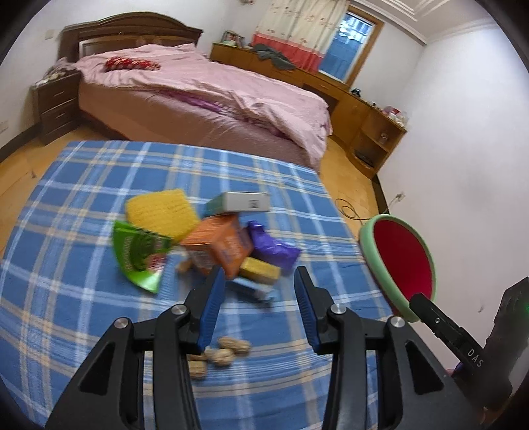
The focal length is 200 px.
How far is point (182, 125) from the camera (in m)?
0.828
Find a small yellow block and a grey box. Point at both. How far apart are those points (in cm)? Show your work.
Small yellow block: at (259, 269), depth ~ 20.2 cm
Grey box: at (240, 201), depth ~ 18.8 cm
Gap in the image plane ~ 6.9 cm
Depth gap = 20.2 - 18.8 = 1.4 cm
Distance = sqrt(gap in the image plane**2 + depth gap**2) = sqrt(6.9**2 + 1.4**2) = 7.0 cm
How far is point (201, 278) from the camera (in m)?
0.200
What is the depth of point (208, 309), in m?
0.080
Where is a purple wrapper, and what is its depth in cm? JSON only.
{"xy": [271, 247], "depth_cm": 23.4}
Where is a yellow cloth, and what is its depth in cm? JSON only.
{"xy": [162, 211], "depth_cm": 21.8}
